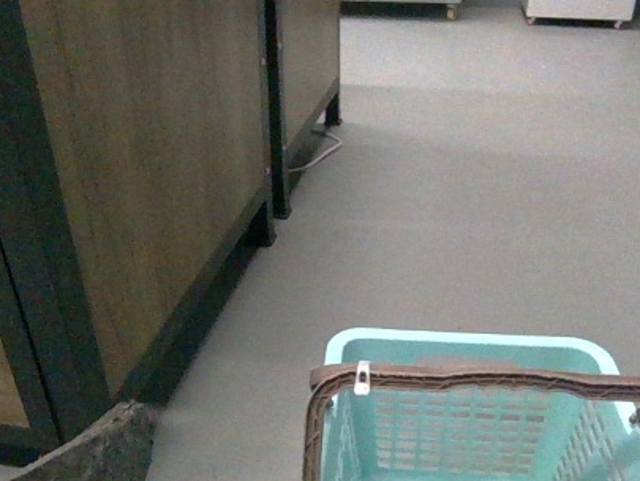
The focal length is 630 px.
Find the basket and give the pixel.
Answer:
(465,347)

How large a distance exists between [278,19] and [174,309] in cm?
63.8

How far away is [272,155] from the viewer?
1268mm

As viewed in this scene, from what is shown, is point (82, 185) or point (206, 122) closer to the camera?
point (82, 185)

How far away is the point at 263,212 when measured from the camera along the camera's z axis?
1228mm

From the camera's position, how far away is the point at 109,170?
25.76 inches

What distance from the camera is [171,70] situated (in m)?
0.789

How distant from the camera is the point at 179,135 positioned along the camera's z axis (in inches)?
32.54

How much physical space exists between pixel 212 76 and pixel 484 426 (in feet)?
1.999

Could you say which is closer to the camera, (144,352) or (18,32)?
(18,32)

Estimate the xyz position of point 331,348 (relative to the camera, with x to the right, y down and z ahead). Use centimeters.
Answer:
(1.1, 10.2, 59.0)

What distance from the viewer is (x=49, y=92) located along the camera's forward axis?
0.555 m

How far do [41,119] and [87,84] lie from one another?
8.0 centimetres

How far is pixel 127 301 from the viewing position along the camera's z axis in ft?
2.312

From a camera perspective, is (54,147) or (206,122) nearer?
(54,147)

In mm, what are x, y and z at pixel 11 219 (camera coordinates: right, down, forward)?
(-267, -18, 554)

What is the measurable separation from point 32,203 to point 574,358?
52.3 cm

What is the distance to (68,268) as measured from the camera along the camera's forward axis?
596 mm
